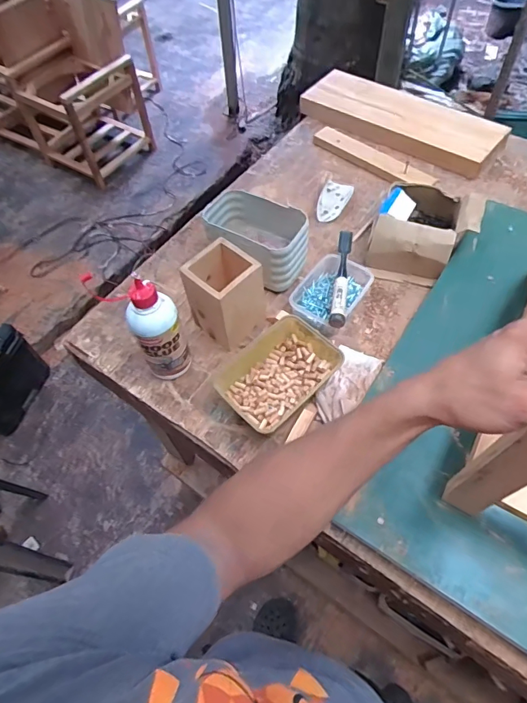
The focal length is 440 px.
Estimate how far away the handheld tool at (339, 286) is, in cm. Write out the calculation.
Edges: (344, 231), (336, 328)
True span across the line of sight ≈ 16.4 cm
Span in pixels = √((344 − 336)² + (328 − 231)²) = 97 px
Depth = focal length × true span ÷ span in pixels = 440 × 16.4 ÷ 97 = 74.4 cm
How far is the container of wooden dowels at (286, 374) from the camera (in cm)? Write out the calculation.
Edges: (235, 412), (320, 333)
True span across the line of sight ≈ 17.6 cm
Span in pixels = √((320 − 235)² + (412 − 333)²) = 116 px
Depth = focal length × true span ÷ span in pixels = 440 × 17.6 ÷ 116 = 66.8 cm
